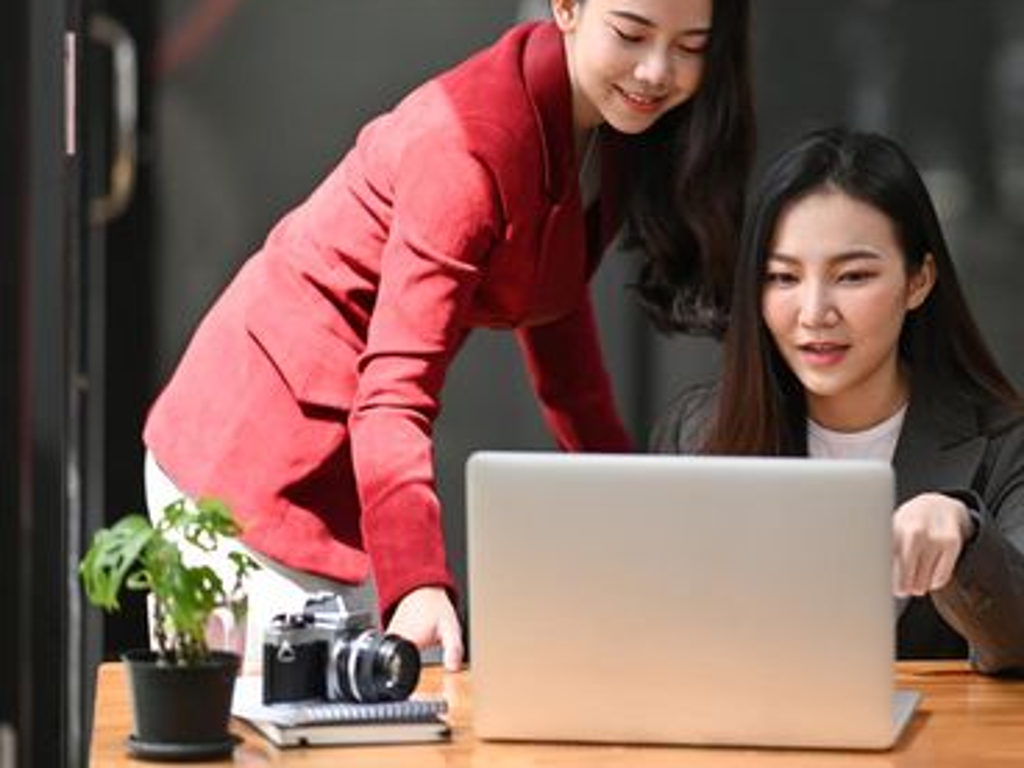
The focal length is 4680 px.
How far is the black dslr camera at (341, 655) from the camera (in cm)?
374.5
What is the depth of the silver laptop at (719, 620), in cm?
356.2
